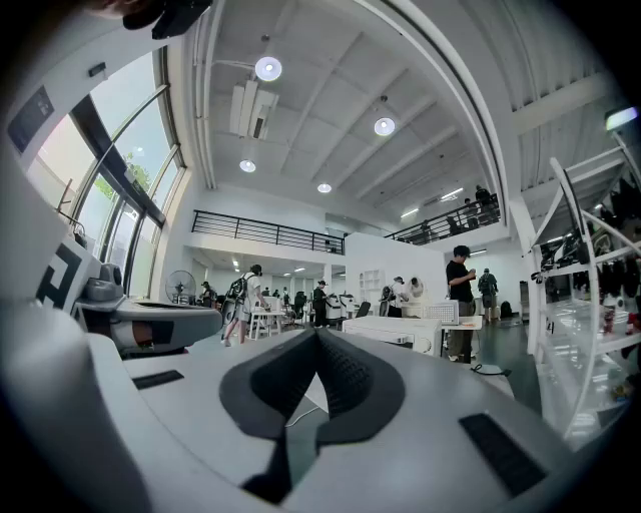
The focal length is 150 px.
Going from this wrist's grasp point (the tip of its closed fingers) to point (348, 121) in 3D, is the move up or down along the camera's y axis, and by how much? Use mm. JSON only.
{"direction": "up", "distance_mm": 4320}

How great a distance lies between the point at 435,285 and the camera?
10.788 ft

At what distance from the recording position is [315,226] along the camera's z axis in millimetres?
6630

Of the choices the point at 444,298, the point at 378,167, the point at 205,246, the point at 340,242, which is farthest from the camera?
the point at 340,242

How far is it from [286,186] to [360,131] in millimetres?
3634

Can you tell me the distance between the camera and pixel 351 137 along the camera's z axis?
446.8cm

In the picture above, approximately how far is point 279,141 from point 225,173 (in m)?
2.57

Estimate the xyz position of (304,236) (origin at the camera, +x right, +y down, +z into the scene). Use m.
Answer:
(-0.636, -0.749, 6.212)

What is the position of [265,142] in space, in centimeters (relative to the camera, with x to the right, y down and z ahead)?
(-191.4, -395.8, 442.5)

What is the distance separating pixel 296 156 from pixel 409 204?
618.2 centimetres

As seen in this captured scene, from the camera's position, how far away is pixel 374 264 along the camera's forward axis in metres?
5.09

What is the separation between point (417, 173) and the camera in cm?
532.0

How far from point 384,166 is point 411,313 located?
5.55m

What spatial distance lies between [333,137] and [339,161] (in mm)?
1135

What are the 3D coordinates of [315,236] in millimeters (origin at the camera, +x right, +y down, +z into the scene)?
(-185, -782, 6495)

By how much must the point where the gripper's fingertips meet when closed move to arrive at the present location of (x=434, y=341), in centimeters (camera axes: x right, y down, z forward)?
(41.5, 25.6, 31.3)

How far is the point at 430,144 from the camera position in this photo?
391.1cm

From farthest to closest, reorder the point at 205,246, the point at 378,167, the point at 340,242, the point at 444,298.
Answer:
the point at 340,242, the point at 378,167, the point at 205,246, the point at 444,298

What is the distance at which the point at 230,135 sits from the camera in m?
3.91

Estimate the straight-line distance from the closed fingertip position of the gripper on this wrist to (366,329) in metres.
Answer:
0.63

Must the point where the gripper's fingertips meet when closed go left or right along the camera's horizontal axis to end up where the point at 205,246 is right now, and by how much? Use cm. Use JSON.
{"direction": "left", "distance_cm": 380.9}

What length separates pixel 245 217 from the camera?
5.23 meters

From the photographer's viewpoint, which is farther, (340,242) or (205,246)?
(340,242)

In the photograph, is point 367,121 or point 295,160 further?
point 295,160

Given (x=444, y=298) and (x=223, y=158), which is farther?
(x=223, y=158)

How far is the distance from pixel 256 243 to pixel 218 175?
3.30 m

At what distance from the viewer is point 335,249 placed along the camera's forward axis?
6.89m
